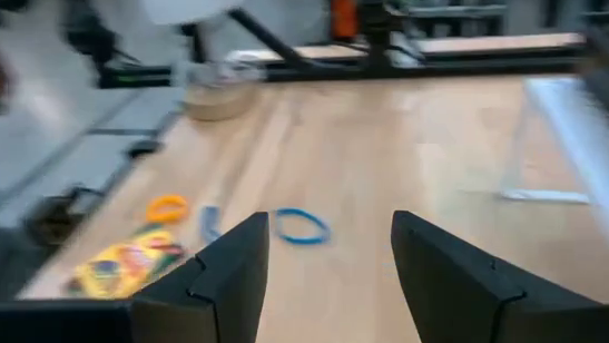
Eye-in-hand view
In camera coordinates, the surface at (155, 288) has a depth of 61 mm.
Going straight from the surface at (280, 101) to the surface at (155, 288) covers 633 mm.
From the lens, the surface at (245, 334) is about 79 mm away.
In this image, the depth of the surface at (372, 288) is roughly 345 mm.
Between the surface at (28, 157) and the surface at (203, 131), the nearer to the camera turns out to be the surface at (203, 131).
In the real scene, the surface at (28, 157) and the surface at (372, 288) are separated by 2744 mm, point to point.
